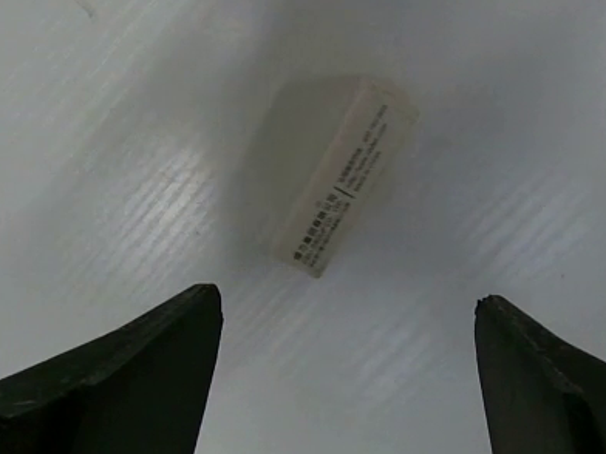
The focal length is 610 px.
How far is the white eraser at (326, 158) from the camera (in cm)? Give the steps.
True size ~ 5.1 cm
Opposite edges: (274, 242), (375, 79)
Apparent size = sqrt((375 - 274)**2 + (242 - 79)**2) = 192 px
Depth = focal length * true size / apparent size = 610 * 5.1 / 192 = 16.2 cm
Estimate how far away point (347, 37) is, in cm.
17.6
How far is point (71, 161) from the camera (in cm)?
18.1
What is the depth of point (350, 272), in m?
0.200
